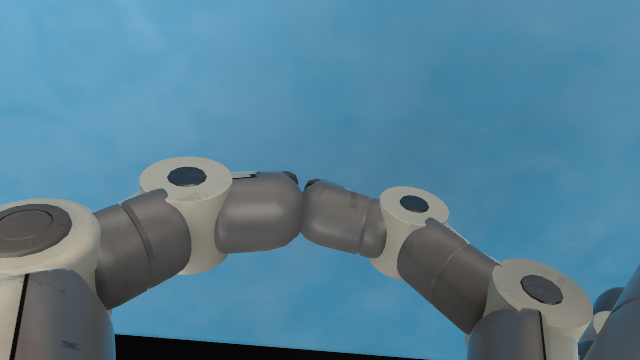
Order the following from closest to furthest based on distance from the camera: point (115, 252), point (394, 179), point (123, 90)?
point (115, 252), point (123, 90), point (394, 179)

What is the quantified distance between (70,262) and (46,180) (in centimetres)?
19.6

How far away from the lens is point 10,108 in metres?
0.23

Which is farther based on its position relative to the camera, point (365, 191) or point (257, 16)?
point (365, 191)

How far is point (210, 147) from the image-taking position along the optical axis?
0.800 feet

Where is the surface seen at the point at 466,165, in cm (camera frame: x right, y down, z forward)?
(8.3, -0.8, 24.9)

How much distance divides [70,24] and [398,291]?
0.804 feet

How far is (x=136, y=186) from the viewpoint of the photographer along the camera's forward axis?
25.7 cm

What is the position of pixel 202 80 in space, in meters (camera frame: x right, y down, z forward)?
(-0.060, -0.051, 0.225)

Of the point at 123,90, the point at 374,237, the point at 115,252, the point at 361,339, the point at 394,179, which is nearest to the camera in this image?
the point at 115,252

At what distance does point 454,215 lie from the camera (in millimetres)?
266

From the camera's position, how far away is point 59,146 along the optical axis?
0.801ft

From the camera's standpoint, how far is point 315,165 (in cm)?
24.9

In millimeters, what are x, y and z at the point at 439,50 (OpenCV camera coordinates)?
(59, -64, 216)

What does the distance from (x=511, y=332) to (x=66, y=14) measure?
22.7cm

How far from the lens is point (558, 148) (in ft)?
0.80

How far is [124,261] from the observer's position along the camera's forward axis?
0.10 metres

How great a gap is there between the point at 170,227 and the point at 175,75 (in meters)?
0.13

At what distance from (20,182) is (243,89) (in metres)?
0.15

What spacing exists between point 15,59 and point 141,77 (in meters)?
0.06

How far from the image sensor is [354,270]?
28.9 centimetres

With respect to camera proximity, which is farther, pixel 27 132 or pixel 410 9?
pixel 27 132

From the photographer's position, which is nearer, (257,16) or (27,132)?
(257,16)
